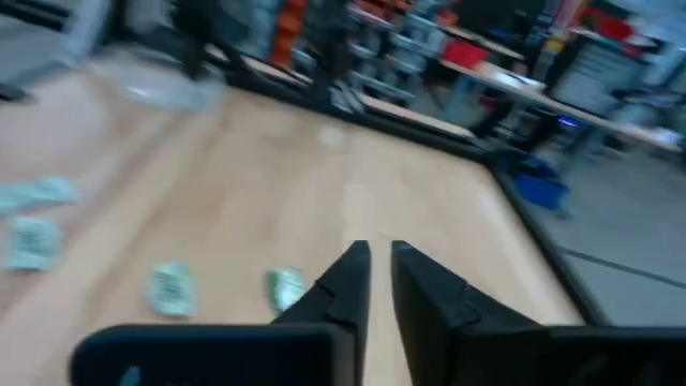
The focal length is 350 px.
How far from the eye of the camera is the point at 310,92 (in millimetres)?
643

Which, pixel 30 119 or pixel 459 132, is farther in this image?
pixel 459 132

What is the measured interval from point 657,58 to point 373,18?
1680 millimetres

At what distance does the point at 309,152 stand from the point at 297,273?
23.7 cm

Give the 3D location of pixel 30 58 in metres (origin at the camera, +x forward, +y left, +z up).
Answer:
(0.479, 0.439, 0.190)

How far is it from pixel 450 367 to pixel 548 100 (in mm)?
2438

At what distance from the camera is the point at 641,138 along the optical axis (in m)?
2.212

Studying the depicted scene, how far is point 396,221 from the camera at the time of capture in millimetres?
449

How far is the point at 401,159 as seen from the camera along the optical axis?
23.75 inches

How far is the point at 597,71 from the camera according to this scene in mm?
2017

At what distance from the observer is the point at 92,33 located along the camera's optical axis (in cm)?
52.2

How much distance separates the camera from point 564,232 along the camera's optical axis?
7.664ft

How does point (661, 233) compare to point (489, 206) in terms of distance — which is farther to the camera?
point (661, 233)

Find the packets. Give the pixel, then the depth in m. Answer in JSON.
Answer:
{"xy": [287, 290], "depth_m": 0.305}

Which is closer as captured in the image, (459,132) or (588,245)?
(459,132)

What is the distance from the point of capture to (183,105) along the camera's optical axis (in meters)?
0.501

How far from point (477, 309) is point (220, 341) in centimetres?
4.7

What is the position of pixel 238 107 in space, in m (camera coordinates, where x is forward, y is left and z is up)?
(0.564, 0.173, 0.142)
